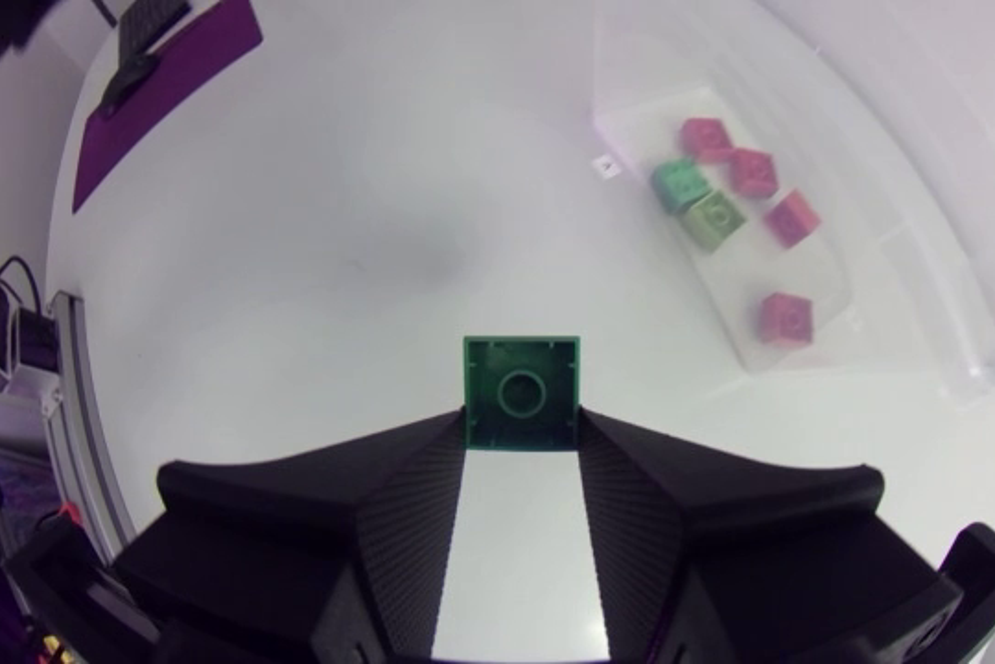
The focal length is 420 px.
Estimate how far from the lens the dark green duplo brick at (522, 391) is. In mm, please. Approximately 107 millimeters
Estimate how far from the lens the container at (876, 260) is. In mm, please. Approximately 106 millimeters
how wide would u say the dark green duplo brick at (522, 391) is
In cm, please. Approximately 2.9 centimeters
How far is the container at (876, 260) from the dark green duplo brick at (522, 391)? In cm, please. Approximately 12.6 centimeters
